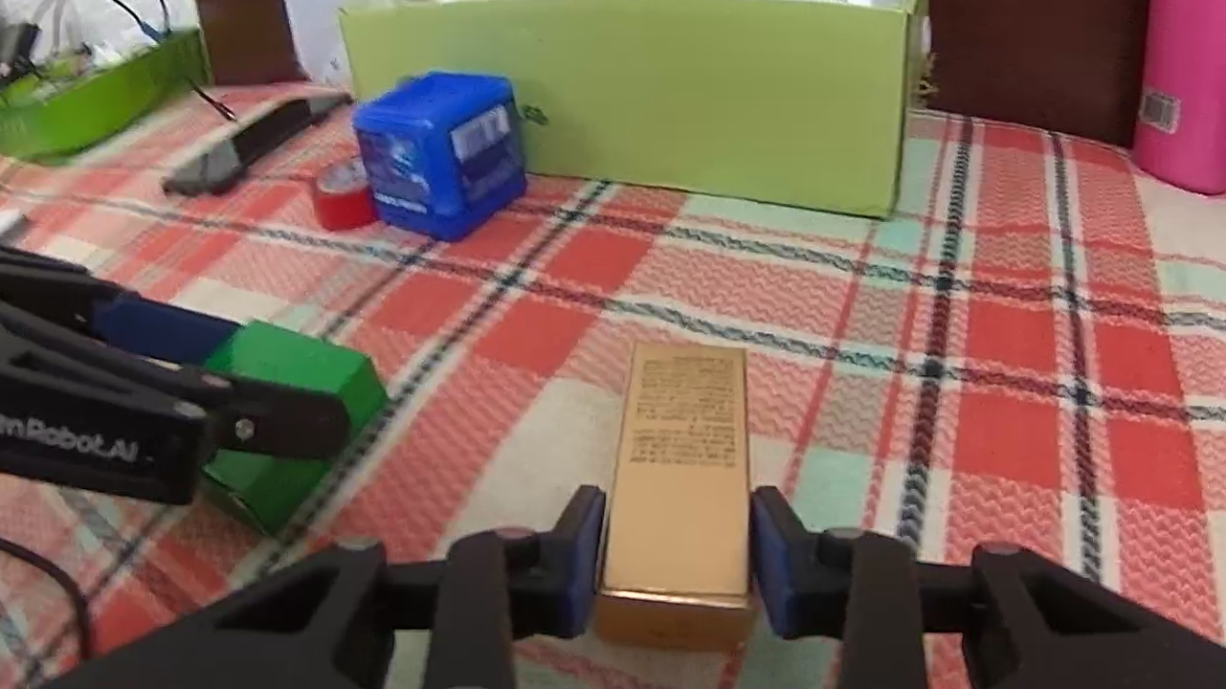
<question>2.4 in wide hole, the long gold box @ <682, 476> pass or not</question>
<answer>Yes</answer>
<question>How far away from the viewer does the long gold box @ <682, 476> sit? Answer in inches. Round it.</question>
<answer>About 5 in</answer>
